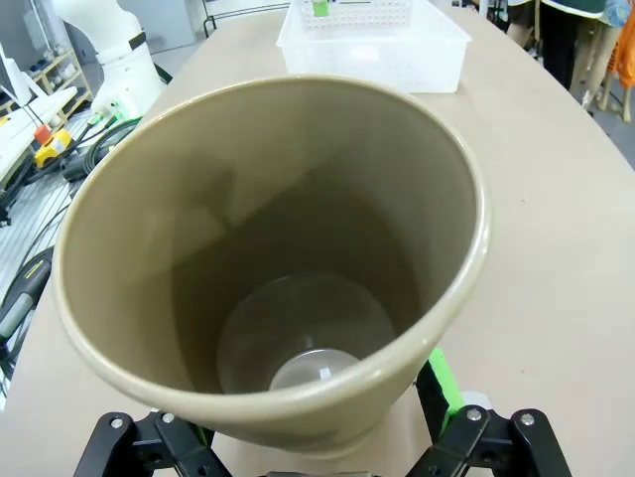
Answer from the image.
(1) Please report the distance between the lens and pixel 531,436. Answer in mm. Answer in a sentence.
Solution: In this image, the depth of pixel 531,436 is roughly 76 mm.
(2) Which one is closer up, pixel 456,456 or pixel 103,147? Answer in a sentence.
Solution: Between pixel 456,456 and pixel 103,147, the lens is nearest to pixel 456,456.
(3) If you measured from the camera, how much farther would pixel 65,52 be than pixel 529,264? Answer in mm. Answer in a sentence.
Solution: Along the optical axis, pixel 65,52 is offset behind pixel 529,264 by 1919 mm.
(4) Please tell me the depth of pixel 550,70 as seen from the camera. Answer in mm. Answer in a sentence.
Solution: The camera sees pixel 550,70 at a depth of 1350 mm.
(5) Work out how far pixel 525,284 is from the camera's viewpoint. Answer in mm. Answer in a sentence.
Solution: In camera coordinates, pixel 525,284 has a depth of 220 mm.
